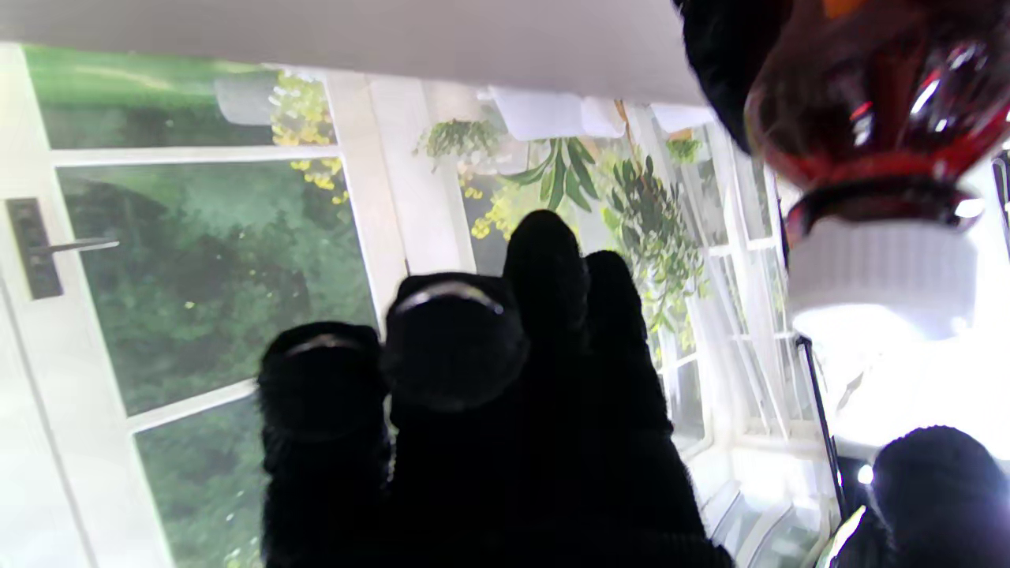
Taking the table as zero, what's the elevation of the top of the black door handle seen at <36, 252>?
Its top is 179 millimetres up.
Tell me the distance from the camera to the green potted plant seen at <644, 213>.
Depth: 796 millimetres.
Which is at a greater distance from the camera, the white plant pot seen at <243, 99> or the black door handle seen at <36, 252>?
The white plant pot is the more distant one.
